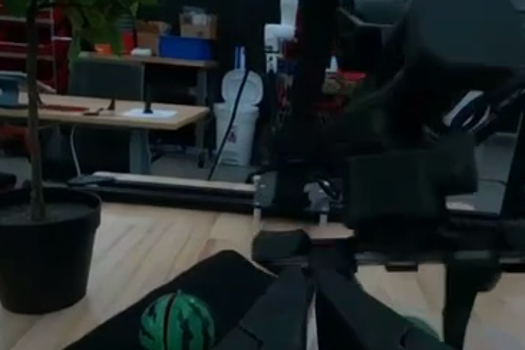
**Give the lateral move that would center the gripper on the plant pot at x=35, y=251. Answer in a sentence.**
The lateral shift required before the jaws line up with the plant pot is 23.0 cm to the left.

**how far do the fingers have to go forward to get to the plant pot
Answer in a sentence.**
Along the tool axis, the plant pot sits beyond the tool tip by 29.4 cm.

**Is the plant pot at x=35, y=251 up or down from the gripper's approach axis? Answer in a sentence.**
To aim directly at the plant pot at x=35, y=251, the end effector must shift, in its own frame, down.

